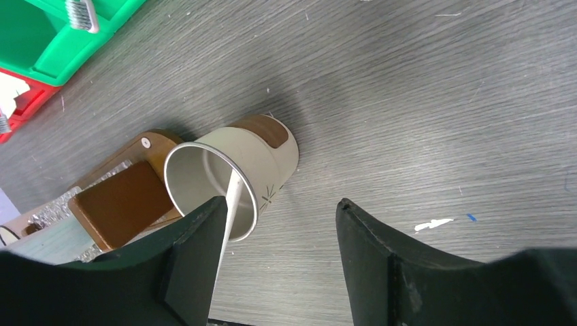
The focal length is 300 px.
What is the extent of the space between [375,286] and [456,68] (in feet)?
0.50

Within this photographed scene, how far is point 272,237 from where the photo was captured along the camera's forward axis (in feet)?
1.03

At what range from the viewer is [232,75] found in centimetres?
24.7

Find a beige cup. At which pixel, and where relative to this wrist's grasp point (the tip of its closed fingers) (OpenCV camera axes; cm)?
(272, 155), offset (-0.6, -2.6, 6.0)

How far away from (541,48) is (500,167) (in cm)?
7.2

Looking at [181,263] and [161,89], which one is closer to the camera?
[181,263]

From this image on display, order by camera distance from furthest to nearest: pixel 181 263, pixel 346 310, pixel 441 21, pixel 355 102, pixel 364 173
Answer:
pixel 346 310
pixel 364 173
pixel 355 102
pixel 441 21
pixel 181 263

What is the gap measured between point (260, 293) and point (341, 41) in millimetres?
306

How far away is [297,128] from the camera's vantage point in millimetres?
241

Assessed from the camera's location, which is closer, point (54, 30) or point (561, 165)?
point (561, 165)

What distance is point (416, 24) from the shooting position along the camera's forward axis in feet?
0.57

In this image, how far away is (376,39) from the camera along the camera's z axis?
0.19m

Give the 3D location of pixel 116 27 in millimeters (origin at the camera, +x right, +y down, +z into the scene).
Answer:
(-139, -115, 241)

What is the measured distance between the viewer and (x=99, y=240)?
0.26 meters

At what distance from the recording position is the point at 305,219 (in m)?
0.28

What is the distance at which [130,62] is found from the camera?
29.2 centimetres

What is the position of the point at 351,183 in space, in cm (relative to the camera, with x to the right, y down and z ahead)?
(5.5, 1.4, 24.2)

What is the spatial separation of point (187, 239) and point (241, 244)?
0.26 metres
